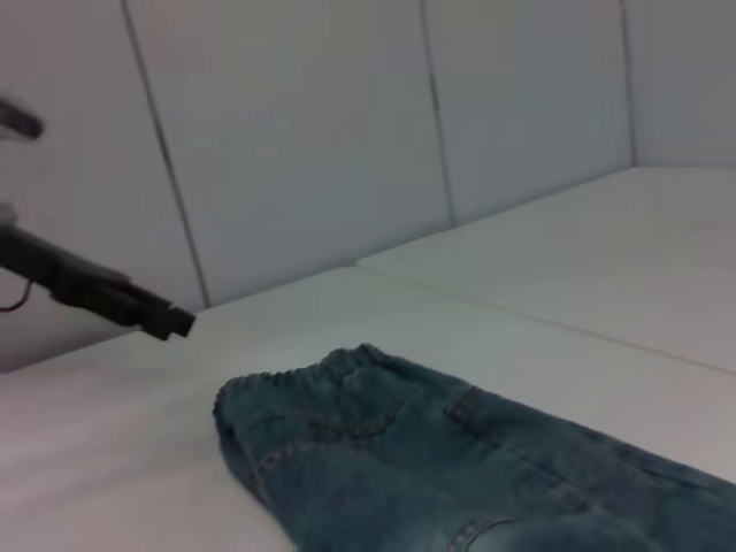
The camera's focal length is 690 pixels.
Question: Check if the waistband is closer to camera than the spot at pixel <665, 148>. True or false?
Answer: true

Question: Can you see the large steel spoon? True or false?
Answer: false

